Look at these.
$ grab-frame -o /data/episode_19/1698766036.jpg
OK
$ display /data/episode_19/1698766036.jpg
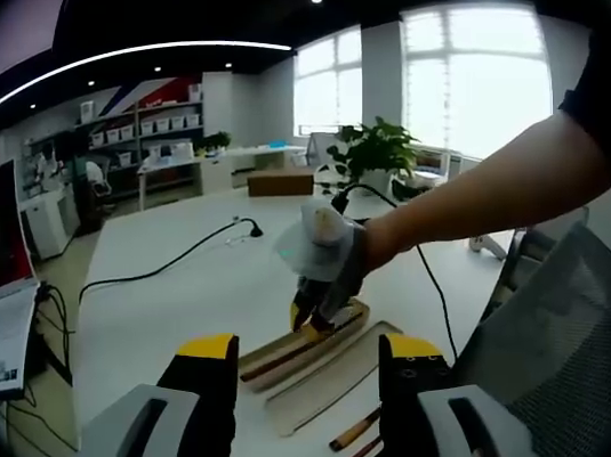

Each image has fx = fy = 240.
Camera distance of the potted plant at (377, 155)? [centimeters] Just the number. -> 106.7
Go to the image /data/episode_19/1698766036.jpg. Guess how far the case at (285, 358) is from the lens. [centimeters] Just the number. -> 31.2
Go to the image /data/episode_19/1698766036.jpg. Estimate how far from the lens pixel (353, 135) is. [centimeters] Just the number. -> 111.7
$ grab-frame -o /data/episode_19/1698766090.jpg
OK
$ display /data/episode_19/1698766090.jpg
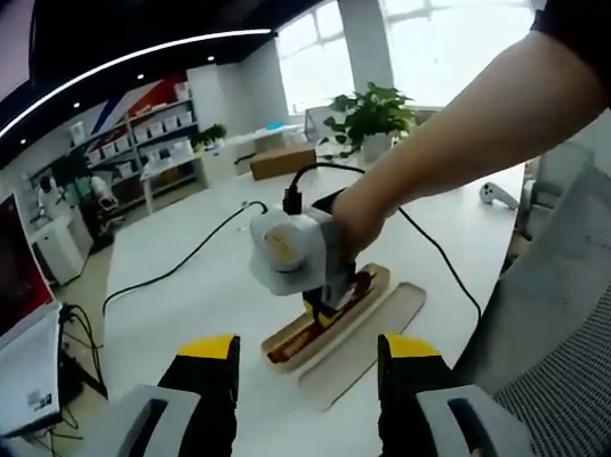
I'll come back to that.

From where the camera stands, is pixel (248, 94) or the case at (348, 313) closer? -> case at (348, 313)
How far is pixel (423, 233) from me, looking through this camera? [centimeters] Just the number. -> 49.2
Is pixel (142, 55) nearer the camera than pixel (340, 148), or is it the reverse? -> pixel (340, 148)
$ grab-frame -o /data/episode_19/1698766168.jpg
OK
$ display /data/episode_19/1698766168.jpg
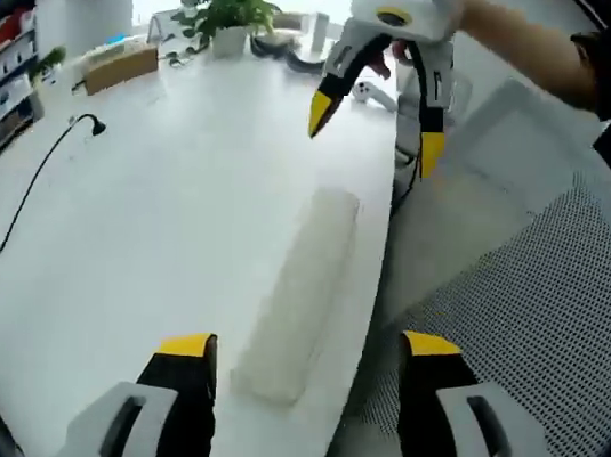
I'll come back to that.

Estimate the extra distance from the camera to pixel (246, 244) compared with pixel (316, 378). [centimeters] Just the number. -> 7.4
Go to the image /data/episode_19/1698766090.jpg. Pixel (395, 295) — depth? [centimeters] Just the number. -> 36.4
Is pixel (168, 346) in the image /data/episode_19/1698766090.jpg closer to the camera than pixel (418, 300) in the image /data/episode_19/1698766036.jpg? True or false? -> True.
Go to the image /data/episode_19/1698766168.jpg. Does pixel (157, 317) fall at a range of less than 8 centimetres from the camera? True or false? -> False.
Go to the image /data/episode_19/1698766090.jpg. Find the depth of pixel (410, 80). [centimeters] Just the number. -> 216.7
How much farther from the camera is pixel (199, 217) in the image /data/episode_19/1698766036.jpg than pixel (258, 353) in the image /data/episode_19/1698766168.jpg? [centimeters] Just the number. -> 66.6
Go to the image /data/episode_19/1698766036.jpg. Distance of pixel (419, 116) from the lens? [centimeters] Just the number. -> 267.7
